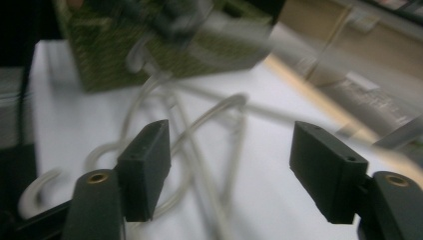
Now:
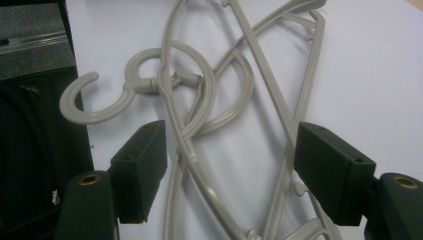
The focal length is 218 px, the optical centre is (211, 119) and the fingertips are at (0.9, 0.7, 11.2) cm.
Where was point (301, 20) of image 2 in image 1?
[230, 115]
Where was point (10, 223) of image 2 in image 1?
out of view
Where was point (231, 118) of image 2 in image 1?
[175, 203]
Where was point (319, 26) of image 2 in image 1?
[244, 119]
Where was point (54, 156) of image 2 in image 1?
out of view
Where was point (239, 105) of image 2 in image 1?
[181, 191]
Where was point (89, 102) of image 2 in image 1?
[50, 196]
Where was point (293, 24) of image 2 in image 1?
[224, 119]
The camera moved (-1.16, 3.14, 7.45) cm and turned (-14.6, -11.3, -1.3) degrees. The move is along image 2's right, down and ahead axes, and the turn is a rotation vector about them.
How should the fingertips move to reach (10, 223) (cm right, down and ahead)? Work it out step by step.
Same point in image 1: out of view, so can't triangulate
Estimated depth ~ 18.2 cm
Right of the camera = (x - centre x) * depth / focal length = (10 - 211) * 18.2 / 218 = -16.8 cm
Down from the camera = (y - centre y) * depth / focal length = (223 - 119) * 18.2 / 218 = 8.7 cm
Offset = (right, down, depth) - fingertips = (-16.8, 8.7, 18.2) - (0.9, 0.7, 11.2) = (-17.7, 8.0, 7.0) cm
Between the fingers? no
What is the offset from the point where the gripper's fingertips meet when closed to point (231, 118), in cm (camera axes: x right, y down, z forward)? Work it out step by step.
Same point in image 1: (175, 203)
Lens distortion: small
Without the rotation = (175, 203) rotated by (14.6, 11.3, 1.3) degrees = (218, 143)
Shift in y = 143 - 118 = 25 px
Pixels from centre = 143 - 119 = 24 px
Depth = (focal length * move down - pixels from centre * move ahead) / shift = (218 * 3.14 - 24 * 7.45) / 25 = (684.52 - 178.8) / 25 = 505.72 / 25 = 20.2 cm
Right of the camera = (x - centre x) * depth / focal length = (231 - 211) * 20.2 / 218 = 1.9 cm
Down from the camera = (y - centre y) * depth / focal length = (118 - 119) * 20.2 / 218 = -0.1 cm
Offset = (right, down, depth) - fingertips = (1.9, -0.1, 20.2) - (0.9, 0.7, 11.2) = (1.0, -0.8, 9.0) cm
Between the fingers? no
